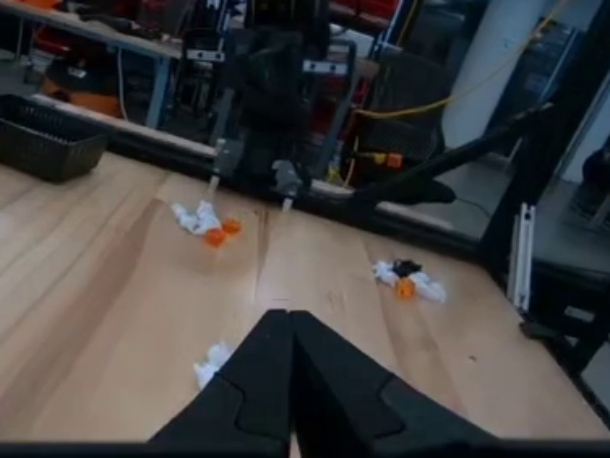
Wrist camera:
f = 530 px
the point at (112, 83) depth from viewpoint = 302.7 cm
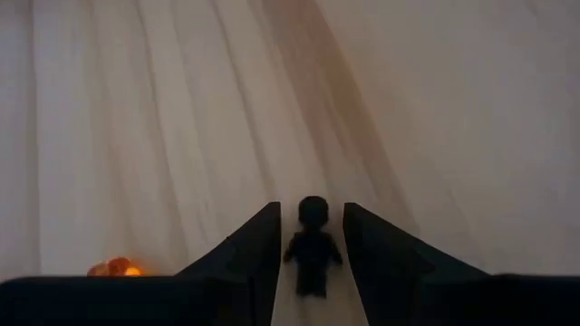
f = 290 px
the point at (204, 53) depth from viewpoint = 14.4 cm
